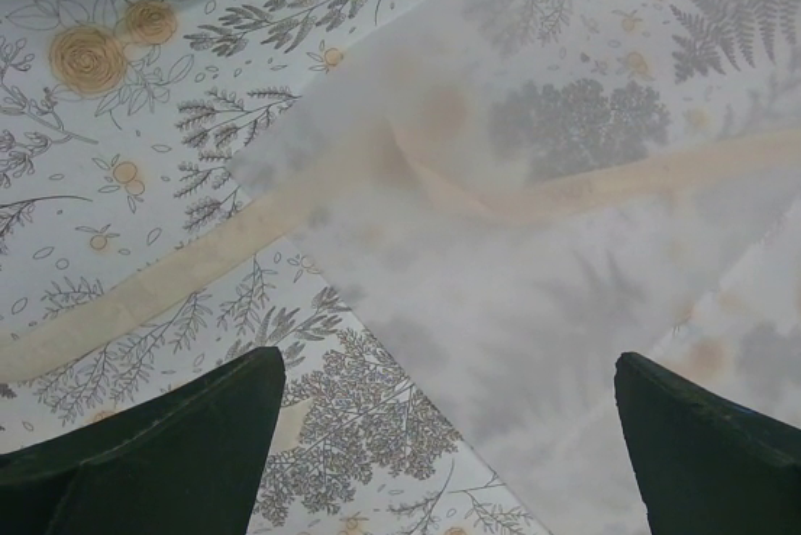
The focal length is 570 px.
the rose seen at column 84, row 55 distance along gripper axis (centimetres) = 22.3
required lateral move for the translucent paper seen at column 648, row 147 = right
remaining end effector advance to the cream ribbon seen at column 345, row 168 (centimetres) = 19.9
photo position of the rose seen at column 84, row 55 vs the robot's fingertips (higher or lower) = higher
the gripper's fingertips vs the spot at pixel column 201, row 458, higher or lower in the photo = higher
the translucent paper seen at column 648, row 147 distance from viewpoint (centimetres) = 38.9
